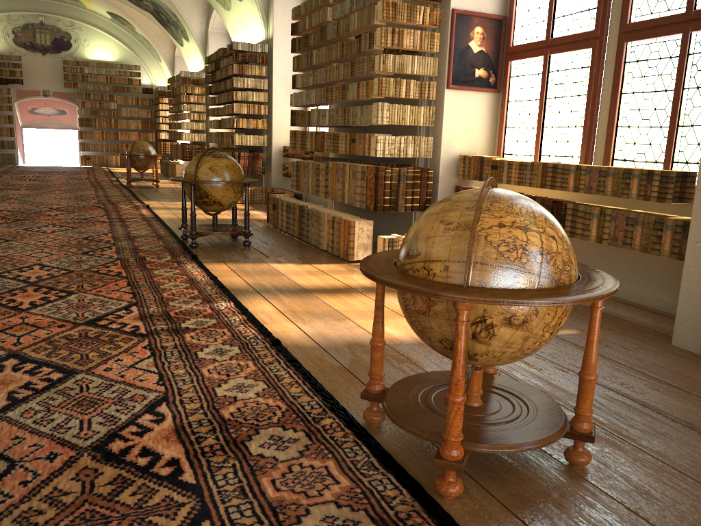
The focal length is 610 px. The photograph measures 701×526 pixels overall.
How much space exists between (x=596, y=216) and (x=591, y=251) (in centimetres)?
103

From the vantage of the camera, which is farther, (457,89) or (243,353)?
(457,89)

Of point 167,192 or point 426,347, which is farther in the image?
point 167,192

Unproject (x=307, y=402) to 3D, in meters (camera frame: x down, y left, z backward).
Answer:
(0.78, 0.26, -3.71)

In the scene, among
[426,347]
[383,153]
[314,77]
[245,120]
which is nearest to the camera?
[426,347]

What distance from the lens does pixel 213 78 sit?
16625mm

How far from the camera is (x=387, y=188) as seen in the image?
7990mm

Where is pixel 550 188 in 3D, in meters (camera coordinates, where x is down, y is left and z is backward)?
(-0.97, -2.23, -6.77)

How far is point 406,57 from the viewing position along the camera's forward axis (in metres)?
7.78

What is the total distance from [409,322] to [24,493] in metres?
1.92

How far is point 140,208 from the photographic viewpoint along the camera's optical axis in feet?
42.9

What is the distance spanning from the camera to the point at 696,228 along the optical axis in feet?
16.1

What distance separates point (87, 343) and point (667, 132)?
573 centimetres

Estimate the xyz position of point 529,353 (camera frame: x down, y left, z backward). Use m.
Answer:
(0.38, -0.86, -2.93)

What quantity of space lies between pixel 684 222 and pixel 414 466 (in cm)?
369

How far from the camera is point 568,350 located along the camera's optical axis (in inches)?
194

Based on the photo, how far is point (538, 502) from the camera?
110 inches

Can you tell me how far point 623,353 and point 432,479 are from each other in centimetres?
268

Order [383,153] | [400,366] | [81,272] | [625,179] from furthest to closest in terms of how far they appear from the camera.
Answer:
[383,153] → [81,272] → [625,179] → [400,366]

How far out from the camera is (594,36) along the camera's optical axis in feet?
22.3

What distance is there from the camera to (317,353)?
463cm

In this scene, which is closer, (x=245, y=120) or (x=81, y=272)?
(x=81, y=272)

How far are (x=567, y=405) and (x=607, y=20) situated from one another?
4827mm
